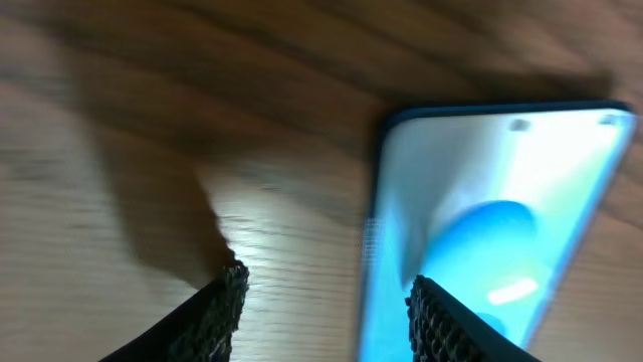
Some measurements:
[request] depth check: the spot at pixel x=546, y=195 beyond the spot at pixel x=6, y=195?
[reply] yes
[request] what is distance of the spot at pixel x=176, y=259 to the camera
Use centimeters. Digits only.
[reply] 8.7
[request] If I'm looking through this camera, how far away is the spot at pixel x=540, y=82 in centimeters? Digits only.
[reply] 8.7
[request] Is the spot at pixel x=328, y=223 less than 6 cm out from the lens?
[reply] no
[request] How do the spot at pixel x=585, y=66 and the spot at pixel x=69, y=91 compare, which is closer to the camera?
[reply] spot at pixel x=69, y=91
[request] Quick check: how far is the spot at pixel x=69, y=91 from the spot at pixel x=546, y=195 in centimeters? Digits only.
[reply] 12.6
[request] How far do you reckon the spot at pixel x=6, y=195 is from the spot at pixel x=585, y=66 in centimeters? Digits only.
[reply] 14.4
